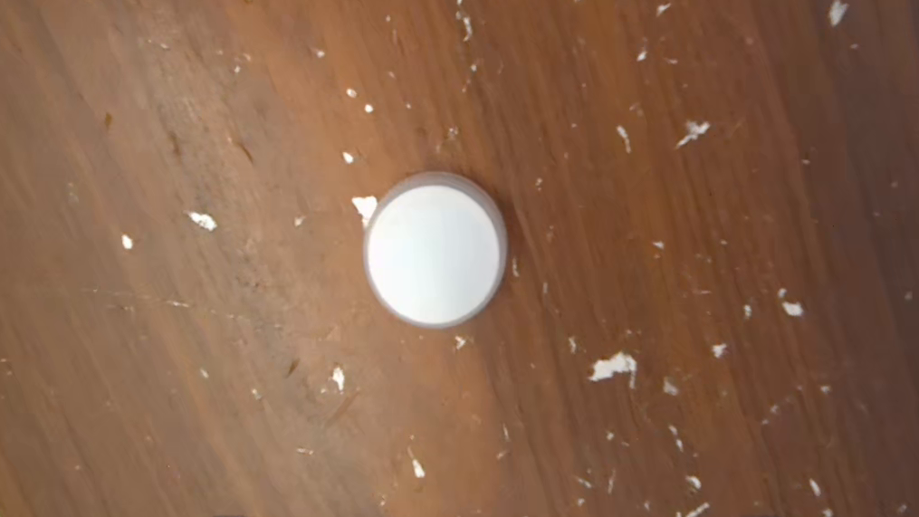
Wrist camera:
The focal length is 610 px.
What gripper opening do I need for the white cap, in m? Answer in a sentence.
It measures about 0.041 metres.

